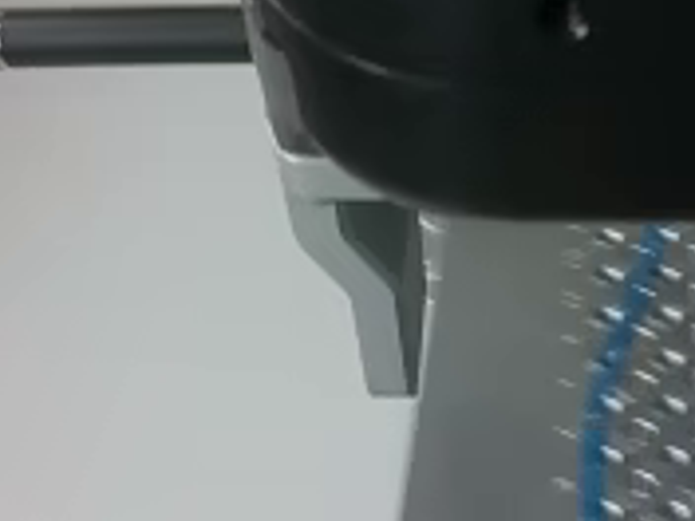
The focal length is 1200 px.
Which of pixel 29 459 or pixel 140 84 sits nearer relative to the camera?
pixel 29 459

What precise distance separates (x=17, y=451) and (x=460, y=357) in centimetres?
102.7

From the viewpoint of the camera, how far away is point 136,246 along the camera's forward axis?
154.4 centimetres

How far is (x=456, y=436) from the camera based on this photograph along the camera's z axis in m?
0.375

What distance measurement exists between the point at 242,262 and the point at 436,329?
1.076m

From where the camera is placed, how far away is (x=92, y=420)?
1.344 meters

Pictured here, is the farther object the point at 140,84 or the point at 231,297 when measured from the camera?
the point at 140,84

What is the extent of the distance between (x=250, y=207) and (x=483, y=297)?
3.775ft

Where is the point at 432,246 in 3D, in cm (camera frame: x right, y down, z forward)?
(3.1, -0.5, 44.7)

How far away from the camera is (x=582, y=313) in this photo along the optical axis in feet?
1.321

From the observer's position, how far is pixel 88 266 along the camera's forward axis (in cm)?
154.1

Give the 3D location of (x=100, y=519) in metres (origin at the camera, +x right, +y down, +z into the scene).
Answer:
(-0.242, 0.258, 1.241)

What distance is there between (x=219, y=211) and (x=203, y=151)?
0.135 m

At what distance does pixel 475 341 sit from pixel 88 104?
58.01 inches

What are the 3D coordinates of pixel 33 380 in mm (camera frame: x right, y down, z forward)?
(-345, 136, 1413)

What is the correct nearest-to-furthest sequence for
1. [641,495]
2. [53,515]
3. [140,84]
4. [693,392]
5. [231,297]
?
1. [641,495]
2. [693,392]
3. [53,515]
4. [231,297]
5. [140,84]

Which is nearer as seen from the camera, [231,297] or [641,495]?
[641,495]

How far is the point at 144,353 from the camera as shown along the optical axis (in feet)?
4.597

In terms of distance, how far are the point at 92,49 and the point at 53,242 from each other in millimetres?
972

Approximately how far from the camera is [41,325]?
148.0 centimetres

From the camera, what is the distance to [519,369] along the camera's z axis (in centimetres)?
39.0

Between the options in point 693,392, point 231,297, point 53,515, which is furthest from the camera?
point 231,297

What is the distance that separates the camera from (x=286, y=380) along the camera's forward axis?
131.3 cm
